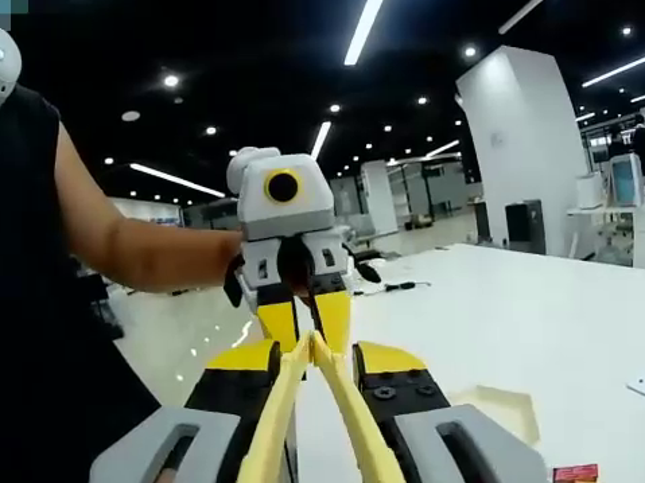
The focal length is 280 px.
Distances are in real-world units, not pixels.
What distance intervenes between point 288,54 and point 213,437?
3.041 meters

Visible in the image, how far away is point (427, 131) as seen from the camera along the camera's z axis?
4.765m

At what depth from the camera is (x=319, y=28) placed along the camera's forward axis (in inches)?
80.94

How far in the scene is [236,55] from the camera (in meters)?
2.257

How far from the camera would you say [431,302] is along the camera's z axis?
0.990 meters

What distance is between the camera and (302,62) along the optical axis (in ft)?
8.427

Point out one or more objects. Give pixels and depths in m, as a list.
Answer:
- pale shallow container (505,406): 0.362 m

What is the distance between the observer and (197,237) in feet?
1.048

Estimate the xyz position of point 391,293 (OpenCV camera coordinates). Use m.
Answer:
(0.295, 0.229, 1.194)

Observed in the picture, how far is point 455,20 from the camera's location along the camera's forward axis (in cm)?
191.3

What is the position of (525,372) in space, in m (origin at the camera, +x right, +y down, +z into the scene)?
(0.423, 0.284, 0.438)

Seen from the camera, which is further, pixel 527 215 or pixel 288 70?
pixel 288 70

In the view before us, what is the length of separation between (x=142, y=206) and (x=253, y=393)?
20.225 feet

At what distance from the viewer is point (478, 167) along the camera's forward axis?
125.56 inches

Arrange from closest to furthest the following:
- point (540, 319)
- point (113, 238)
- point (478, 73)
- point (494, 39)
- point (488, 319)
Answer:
point (113, 238)
point (540, 319)
point (488, 319)
point (494, 39)
point (478, 73)

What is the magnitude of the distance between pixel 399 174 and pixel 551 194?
3.509 m

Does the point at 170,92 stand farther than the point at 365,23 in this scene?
Yes

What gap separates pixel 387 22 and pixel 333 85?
1218 mm
